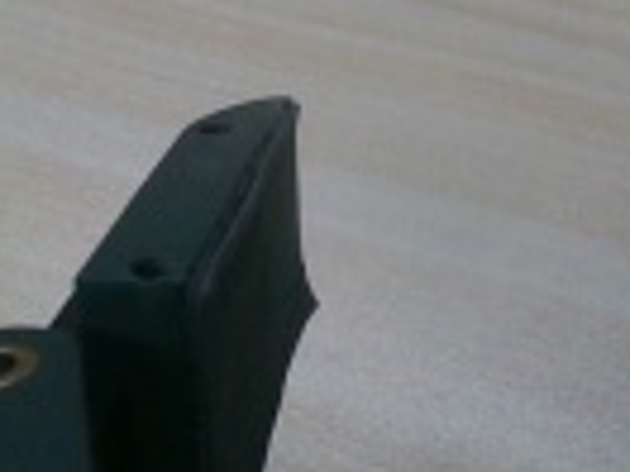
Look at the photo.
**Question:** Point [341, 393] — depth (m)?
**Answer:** ~0.141m

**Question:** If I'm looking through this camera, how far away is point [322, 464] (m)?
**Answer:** ~0.137m

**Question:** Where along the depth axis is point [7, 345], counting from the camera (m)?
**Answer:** ~0.073m

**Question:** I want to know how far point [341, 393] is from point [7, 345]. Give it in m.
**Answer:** ~0.073m

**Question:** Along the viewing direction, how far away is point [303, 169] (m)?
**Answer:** ~0.160m

